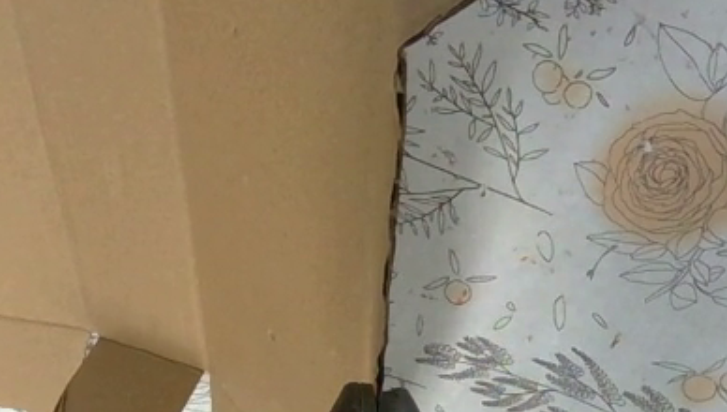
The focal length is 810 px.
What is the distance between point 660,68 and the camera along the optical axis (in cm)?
23.9

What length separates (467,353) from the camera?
0.928 ft

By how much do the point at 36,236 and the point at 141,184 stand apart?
51 millimetres

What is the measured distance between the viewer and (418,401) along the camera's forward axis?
0.29m

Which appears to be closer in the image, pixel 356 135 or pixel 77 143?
pixel 356 135

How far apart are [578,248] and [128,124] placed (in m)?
0.15

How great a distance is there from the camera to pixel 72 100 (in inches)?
10.48

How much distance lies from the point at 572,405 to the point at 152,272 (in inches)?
6.17

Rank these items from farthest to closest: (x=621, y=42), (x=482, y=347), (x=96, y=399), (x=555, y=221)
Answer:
(x=96, y=399), (x=482, y=347), (x=555, y=221), (x=621, y=42)

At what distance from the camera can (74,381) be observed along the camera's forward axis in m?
0.31

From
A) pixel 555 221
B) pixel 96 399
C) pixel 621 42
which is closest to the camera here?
pixel 621 42

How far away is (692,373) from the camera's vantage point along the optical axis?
0.27m

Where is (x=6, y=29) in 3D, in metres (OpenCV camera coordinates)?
(-0.111, -0.054, 0.261)

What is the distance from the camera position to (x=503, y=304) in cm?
27.4

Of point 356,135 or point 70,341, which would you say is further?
point 70,341

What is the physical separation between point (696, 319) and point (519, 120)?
0.293 ft

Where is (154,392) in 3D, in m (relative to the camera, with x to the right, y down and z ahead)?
(-0.079, 0.070, 0.301)

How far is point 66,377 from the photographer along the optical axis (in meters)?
0.32

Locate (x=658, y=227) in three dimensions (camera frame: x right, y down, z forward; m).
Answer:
(0.094, 0.007, 0.255)

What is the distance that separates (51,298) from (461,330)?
0.502 feet

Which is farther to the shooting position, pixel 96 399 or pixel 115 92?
pixel 96 399

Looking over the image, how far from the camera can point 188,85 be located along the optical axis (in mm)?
254

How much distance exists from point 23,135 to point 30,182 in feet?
0.06
